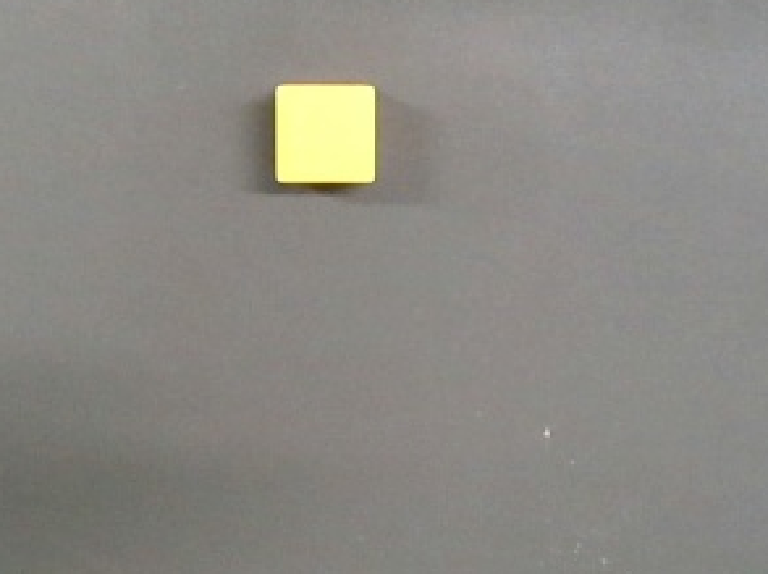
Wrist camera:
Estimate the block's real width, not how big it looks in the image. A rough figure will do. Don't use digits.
two inches

